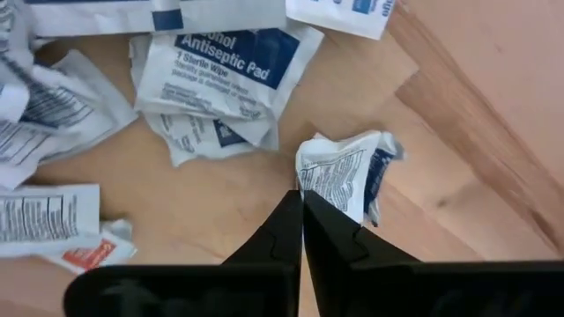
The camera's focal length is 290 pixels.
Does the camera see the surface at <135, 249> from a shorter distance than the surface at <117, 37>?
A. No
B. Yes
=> A.
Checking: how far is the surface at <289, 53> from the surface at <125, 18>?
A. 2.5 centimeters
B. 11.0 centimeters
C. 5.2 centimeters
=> C.
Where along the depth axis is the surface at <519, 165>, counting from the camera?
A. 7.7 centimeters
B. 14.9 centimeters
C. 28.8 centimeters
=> B.
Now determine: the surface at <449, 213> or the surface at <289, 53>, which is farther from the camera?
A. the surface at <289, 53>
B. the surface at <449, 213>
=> B.
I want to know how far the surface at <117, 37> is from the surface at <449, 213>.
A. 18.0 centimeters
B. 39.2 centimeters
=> A.
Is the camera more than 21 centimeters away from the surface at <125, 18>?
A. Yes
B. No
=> B.
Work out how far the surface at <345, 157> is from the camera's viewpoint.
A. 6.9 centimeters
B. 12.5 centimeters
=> B.
